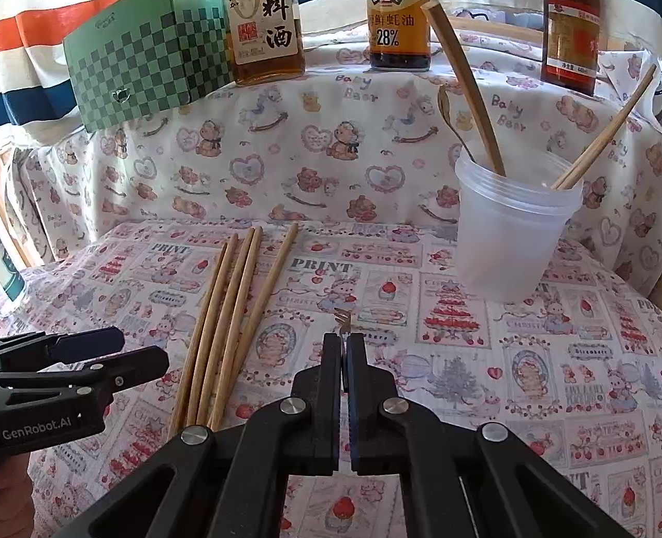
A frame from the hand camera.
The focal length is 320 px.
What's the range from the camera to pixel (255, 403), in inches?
Somewhere near 7.1 inches.
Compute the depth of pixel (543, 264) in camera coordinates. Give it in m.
Looks like 0.199 meters.
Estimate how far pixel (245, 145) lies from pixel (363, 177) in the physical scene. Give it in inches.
The distance is about 4.6 inches.
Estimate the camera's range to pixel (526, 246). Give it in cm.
I'd estimate 18.4 centimeters.
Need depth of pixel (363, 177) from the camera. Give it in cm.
I'd say 28.8 centimeters.
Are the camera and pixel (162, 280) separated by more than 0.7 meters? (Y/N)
N.
